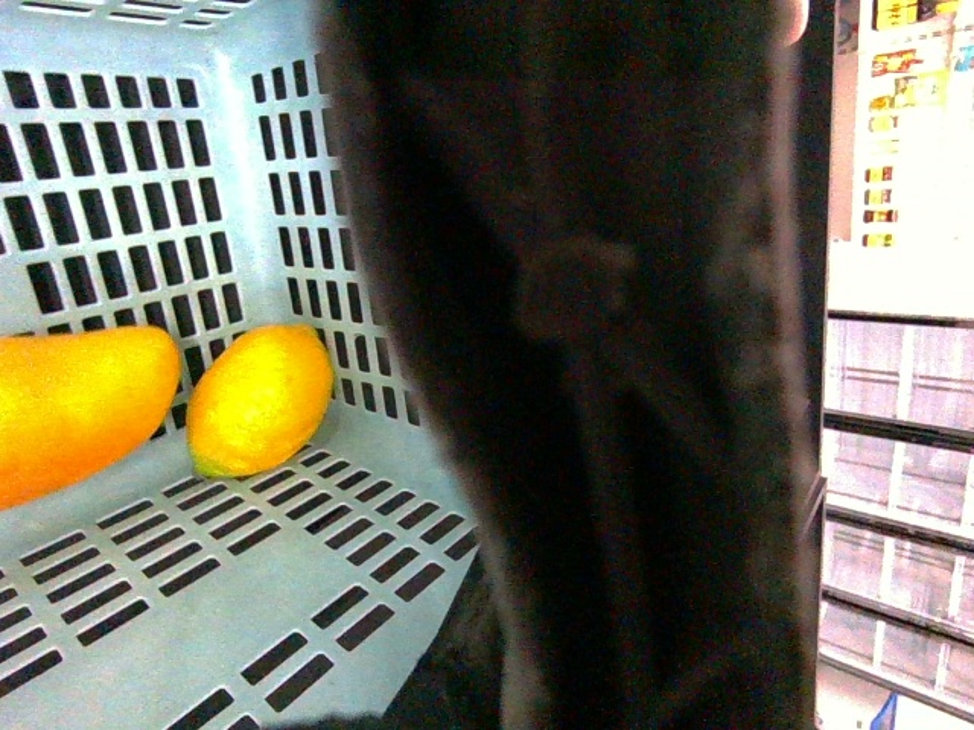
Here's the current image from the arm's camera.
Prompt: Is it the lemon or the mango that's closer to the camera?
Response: Going with the mango.

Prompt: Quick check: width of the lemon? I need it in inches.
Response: About 2.8 inches, judging by the image.

